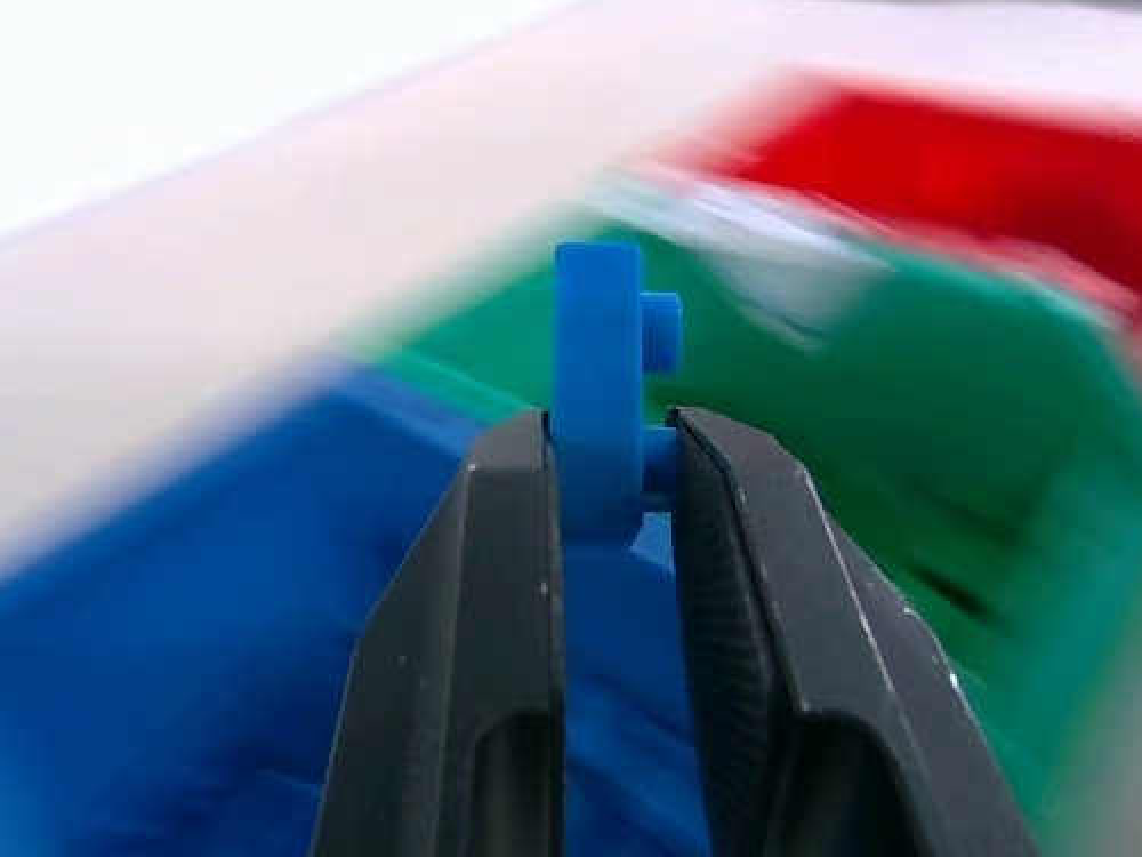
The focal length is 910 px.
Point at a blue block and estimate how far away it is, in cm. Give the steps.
Pixel: (601, 382)
Edge pixels: (612, 544), (617, 241)
Size in pixels = √((617 − 612)² + (544 − 241)²) = 303 px
True size ≈ 3.3 cm
Depth = focal length × true size / size in pixels = 910 × 3.3 / 303 = 9.9 cm
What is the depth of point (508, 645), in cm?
6.1
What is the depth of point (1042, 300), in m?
0.21
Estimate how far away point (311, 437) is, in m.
0.20
